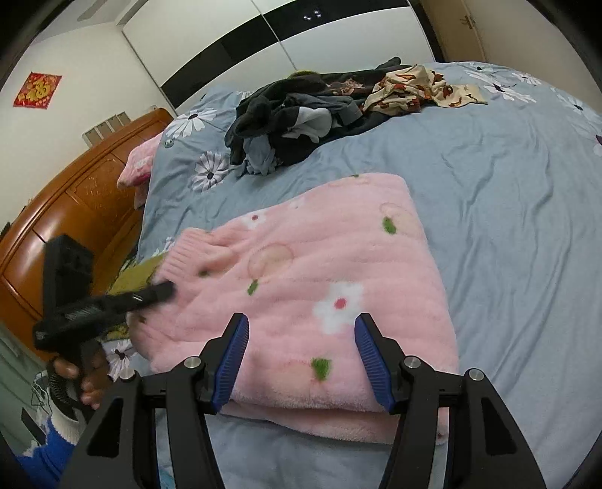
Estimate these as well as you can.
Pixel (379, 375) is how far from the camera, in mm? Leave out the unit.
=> 75
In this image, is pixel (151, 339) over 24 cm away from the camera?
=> No.
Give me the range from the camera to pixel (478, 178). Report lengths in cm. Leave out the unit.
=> 22.2
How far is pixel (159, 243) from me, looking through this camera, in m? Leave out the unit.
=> 0.612
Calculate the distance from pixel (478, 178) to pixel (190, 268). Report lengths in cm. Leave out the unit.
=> 35.7
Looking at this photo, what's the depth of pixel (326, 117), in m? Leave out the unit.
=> 0.448
